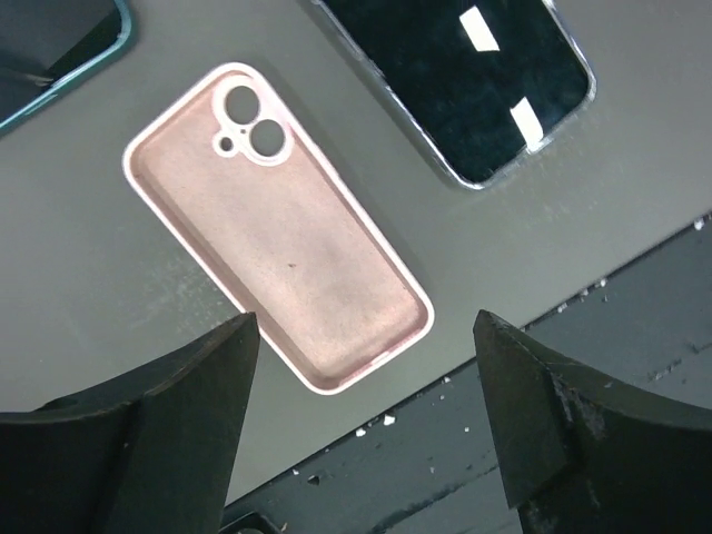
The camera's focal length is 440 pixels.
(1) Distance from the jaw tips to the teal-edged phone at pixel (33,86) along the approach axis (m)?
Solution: 0.093m
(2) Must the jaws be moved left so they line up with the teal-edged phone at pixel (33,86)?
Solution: yep
